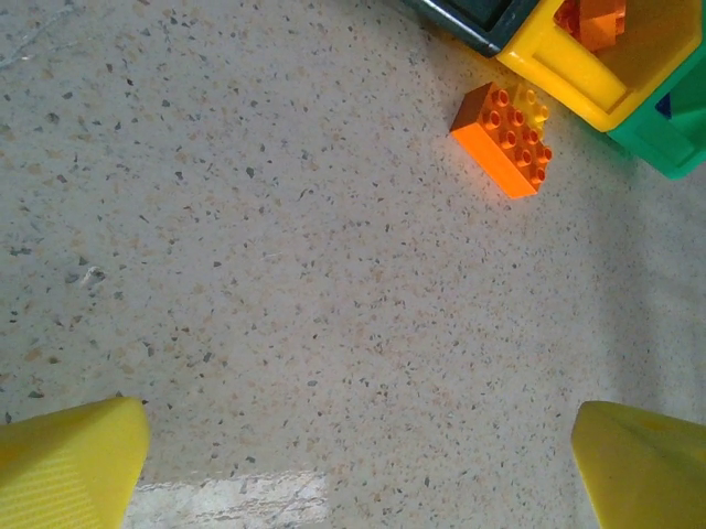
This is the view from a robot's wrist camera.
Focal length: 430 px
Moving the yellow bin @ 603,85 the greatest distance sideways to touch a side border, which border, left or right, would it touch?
Left
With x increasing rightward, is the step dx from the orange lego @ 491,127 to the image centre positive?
No
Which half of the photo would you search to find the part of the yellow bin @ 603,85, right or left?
Right
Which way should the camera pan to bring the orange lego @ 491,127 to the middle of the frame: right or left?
Right
